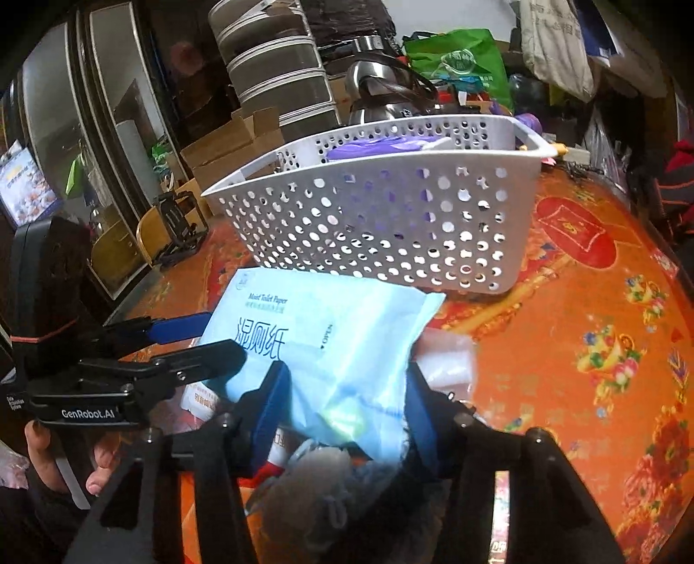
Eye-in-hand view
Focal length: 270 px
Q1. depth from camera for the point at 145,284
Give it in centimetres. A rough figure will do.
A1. 44

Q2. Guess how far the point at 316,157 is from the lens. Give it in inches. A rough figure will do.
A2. 14

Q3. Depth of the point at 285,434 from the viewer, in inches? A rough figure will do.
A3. 5

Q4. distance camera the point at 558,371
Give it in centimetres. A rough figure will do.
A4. 13

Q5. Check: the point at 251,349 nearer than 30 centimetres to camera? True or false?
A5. true

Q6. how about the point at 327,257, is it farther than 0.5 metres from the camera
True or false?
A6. false

